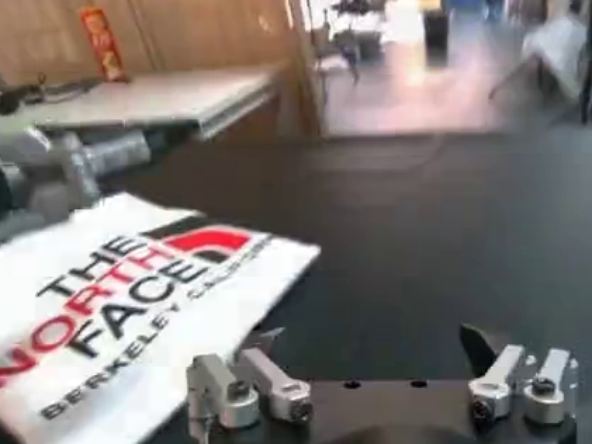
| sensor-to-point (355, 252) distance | 0.41 meters |
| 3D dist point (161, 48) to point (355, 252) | 1.35 meters |
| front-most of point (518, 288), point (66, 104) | point (518, 288) |
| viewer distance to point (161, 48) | 1.53 meters |
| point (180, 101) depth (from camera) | 1.13 meters |
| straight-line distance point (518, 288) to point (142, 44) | 1.53 meters |
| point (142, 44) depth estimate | 1.56 meters |
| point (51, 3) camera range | 1.64 meters |
